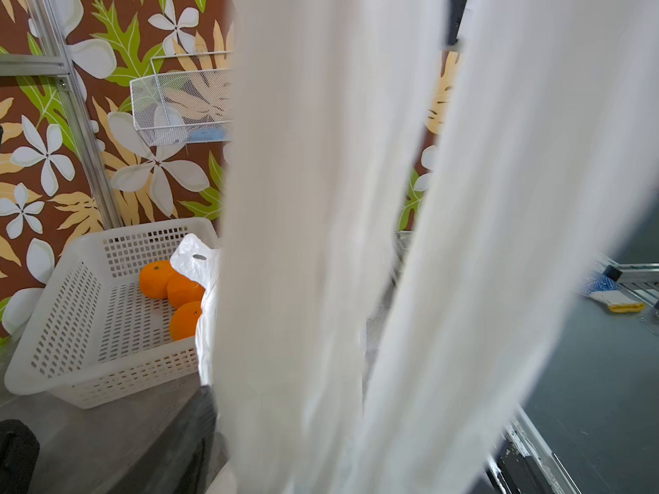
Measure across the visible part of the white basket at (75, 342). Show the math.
Actual size ≈ 32.7 cm
Opposite edges: (95, 406), (123, 227)
Size in the image = √((123 − 95)² + (406 − 227)²) = 181 px
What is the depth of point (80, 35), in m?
0.582
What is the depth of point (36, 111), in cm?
55.2
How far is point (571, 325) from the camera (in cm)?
52.9
